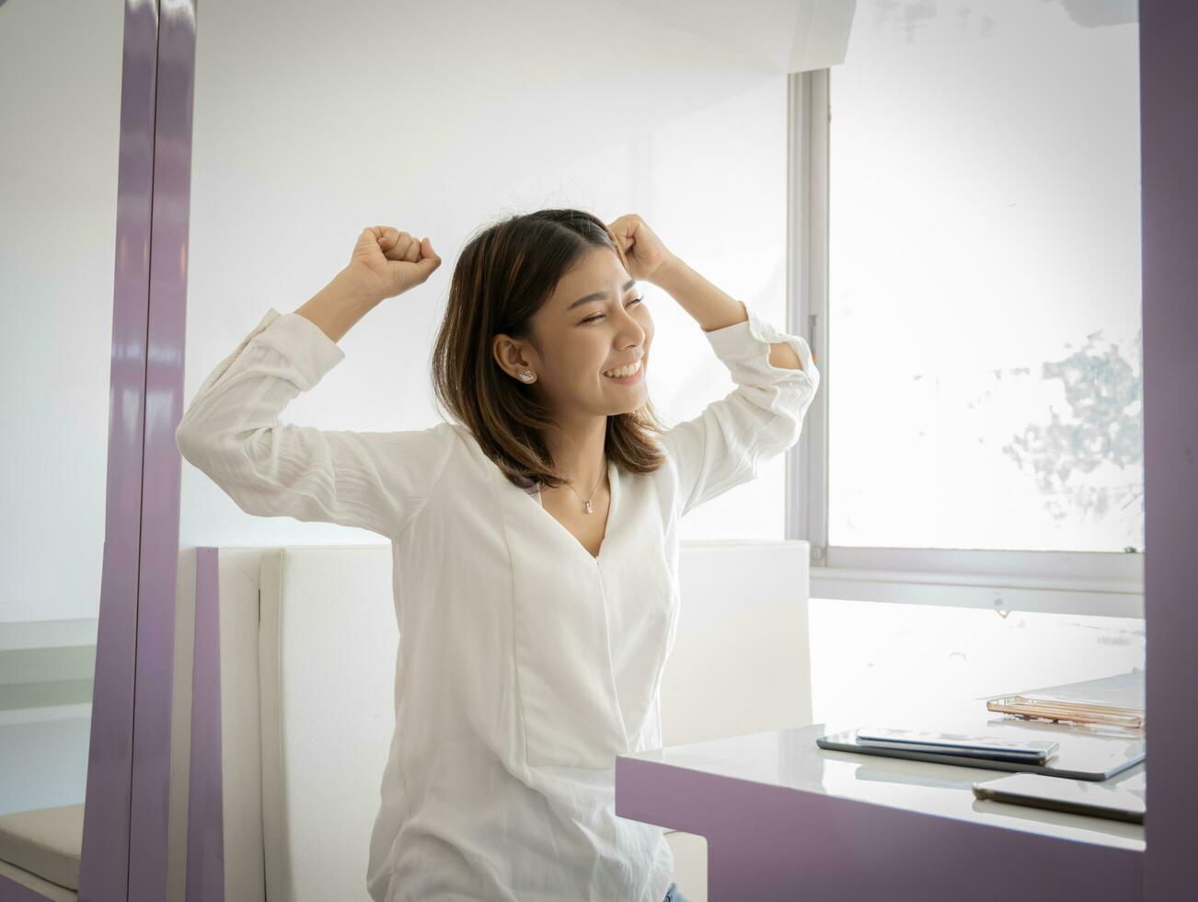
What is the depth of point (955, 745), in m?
0.889
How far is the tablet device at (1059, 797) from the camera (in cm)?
71.6
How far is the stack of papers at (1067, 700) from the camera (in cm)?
114.3
